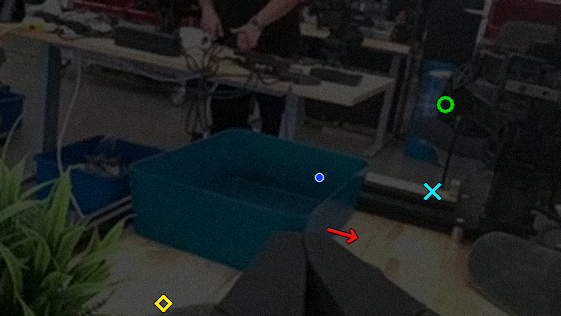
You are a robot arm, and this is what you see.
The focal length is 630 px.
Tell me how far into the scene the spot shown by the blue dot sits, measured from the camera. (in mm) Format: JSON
{"result_mm": 787}
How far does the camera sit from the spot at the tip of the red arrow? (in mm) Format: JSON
{"result_mm": 698}
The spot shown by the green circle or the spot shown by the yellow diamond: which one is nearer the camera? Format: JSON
{"result": "spot shown by the yellow diamond"}
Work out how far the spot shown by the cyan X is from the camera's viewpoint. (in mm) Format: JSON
{"result_mm": 862}
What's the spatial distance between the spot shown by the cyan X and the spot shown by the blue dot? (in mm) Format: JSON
{"result_mm": 177}
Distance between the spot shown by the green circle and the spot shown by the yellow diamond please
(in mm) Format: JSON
{"result_mm": 610}
